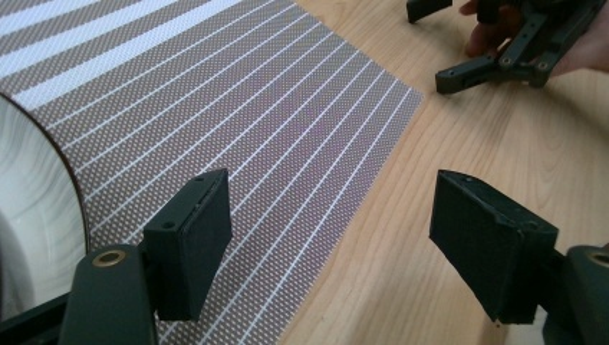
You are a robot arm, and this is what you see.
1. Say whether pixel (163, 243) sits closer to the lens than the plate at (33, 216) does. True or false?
true
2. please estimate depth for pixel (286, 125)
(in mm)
The estimated depth of pixel (286, 125) from the camera is 188 millimetres.
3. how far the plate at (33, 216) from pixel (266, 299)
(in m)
Between the plate at (33, 216) and pixel (266, 299), the distance is 0.09 metres.
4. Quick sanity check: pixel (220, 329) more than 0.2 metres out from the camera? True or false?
false
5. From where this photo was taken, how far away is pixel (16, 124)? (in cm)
Along the camera's viewing axis, pixel (16, 124) is 11 centimetres out.
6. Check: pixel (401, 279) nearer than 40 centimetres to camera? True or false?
true
